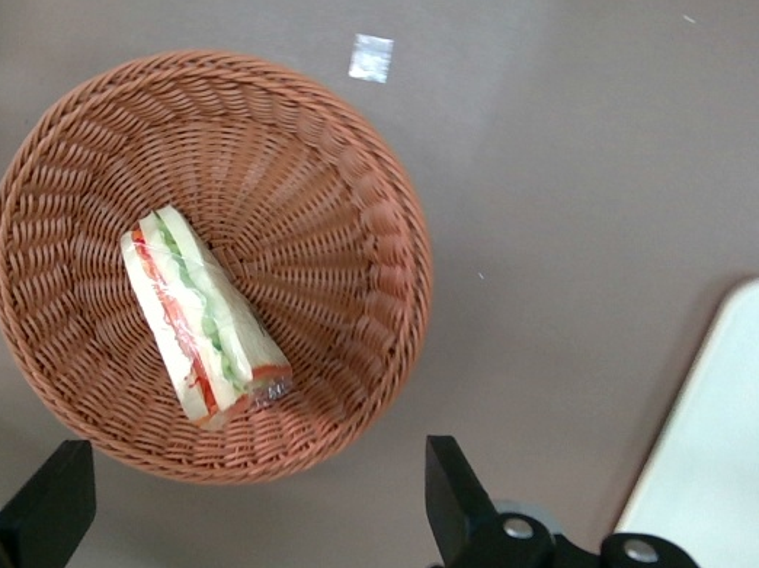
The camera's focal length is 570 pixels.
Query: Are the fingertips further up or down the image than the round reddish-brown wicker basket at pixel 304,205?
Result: Down.
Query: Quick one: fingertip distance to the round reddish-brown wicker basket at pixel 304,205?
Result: 0.247 m.
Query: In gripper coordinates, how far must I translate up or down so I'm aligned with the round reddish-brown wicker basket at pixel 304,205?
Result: Up: 0.036 m.
